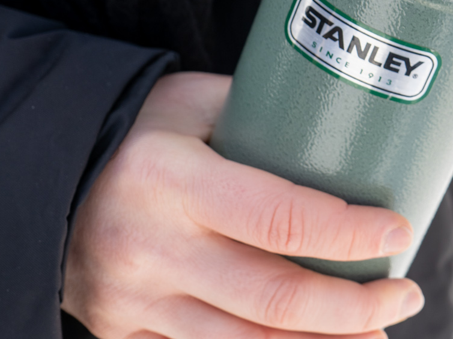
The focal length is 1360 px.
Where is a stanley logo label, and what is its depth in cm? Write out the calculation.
Pixel: (358, 51)
Edges: (289, 15), (430, 87)
Size in pixels = sqrt((430 - 289)**2 + (87 - 15)**2) = 158 px
Real size ~ 5.0 cm
Depth = focal length * real size / size in pixels = 1360 * 5.0 / 158 = 43.0 cm
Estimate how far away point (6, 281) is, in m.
0.468
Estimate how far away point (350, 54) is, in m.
0.430
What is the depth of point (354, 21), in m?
0.426
